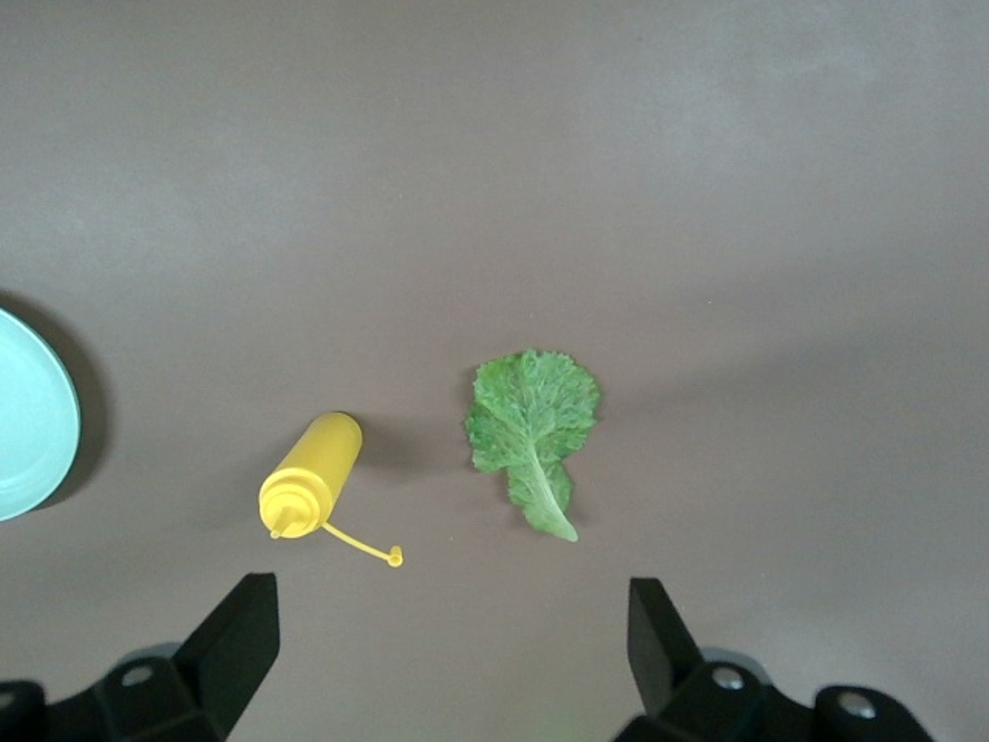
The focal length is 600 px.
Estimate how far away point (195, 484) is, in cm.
52.8
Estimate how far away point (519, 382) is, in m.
0.511
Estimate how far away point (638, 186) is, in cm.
49.3
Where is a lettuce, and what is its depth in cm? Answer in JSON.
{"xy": [530, 419], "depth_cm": 51.4}
